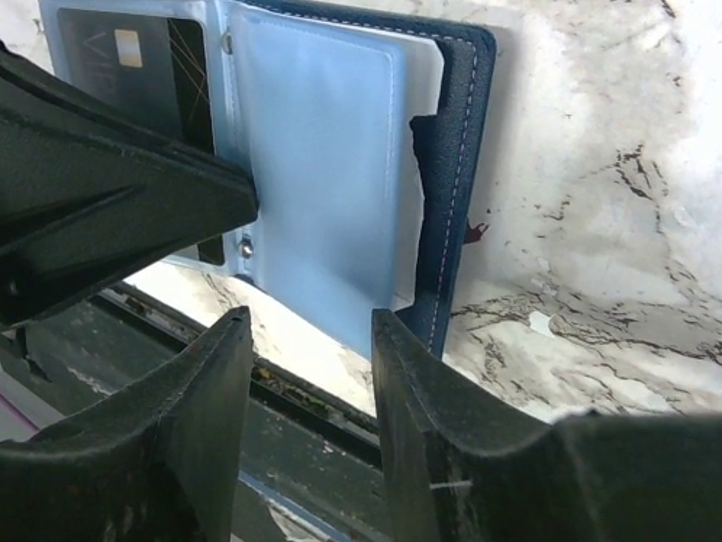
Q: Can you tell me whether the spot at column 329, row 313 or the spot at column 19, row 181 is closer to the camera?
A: When the spot at column 329, row 313 and the spot at column 19, row 181 are compared by distance to the camera, the closer is the spot at column 19, row 181.
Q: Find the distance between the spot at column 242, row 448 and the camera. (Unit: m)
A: The spot at column 242, row 448 sits 0.29 m from the camera.
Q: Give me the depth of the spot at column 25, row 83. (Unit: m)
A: In camera coordinates, the spot at column 25, row 83 has a depth of 0.14 m.
